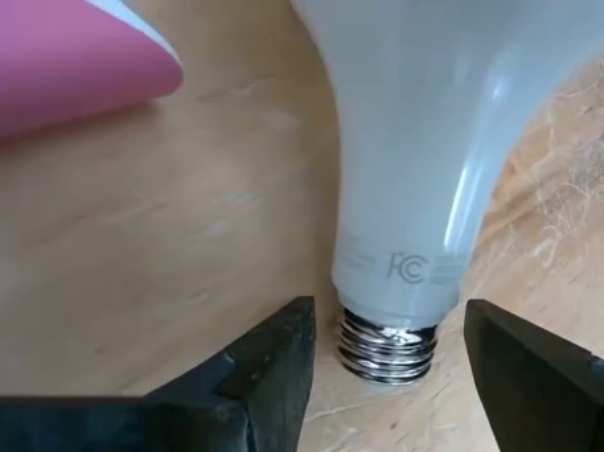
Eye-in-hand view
If you convert top-origin pixel y to y-up coordinates using y' = height - y, which has the smaller y', the shiny fitting or the lightbulb? Return JSON.
Answer:
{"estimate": "the shiny fitting"}
If the gripper ignored the item closer to the image's bottom edge, which of the shiny fitting or the lightbulb would it pick? Return JSON.
Answer:
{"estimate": "the lightbulb"}
In standard image coordinates, is the x value of the lightbulb less than half the image width? Return JSON.
Answer:
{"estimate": "no"}
Hit the lightbulb sideways toward the nearest side edge of the frame. Which way is that, right or left? Return JSON.
Answer:
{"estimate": "right"}
